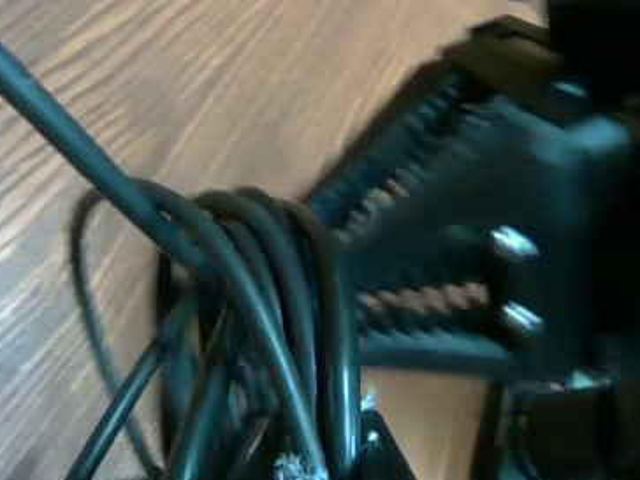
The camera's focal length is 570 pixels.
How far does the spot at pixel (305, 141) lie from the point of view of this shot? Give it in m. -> 0.395
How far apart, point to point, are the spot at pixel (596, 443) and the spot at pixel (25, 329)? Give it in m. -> 0.310
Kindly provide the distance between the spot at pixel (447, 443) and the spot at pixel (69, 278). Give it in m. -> 0.263
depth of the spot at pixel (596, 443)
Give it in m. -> 0.327
